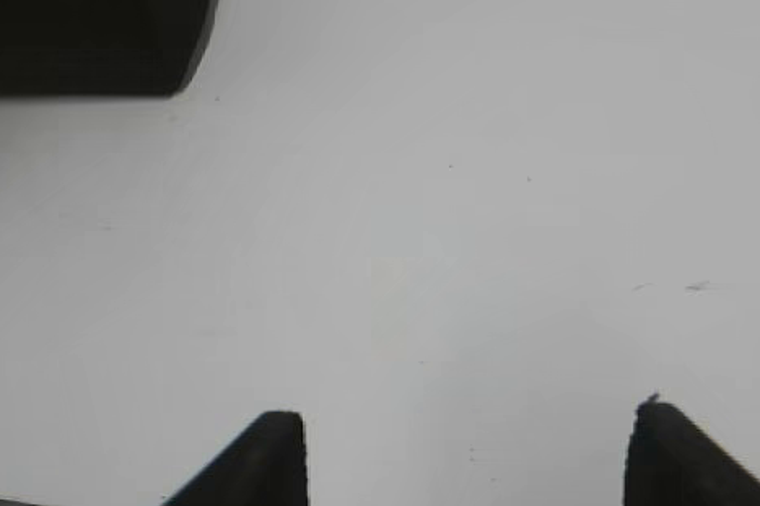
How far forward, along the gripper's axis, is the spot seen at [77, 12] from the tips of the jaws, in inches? 13.2
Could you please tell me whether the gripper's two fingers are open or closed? Open, spread apart
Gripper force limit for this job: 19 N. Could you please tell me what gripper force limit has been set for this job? The gripper force limit is set to 19 N.
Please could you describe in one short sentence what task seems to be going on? The gripper appears to be over a mostly bare, pale surface, but the specific task isn't clear.
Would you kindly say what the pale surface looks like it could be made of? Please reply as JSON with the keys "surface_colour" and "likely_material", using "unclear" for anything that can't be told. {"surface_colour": "light grey or white", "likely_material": "unclear"}
